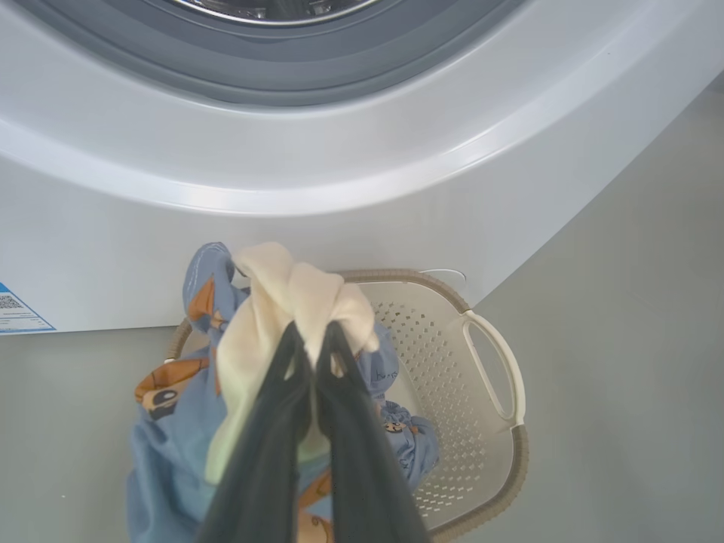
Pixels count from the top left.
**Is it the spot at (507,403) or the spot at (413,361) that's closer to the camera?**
spot at (507,403)

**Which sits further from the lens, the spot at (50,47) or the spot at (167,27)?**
spot at (167,27)

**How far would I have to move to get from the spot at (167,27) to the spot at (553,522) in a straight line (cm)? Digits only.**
55.1

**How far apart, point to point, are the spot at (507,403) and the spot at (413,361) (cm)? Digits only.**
11.8

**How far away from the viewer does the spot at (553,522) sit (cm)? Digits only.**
41.9

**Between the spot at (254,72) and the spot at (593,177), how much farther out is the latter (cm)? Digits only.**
10.6

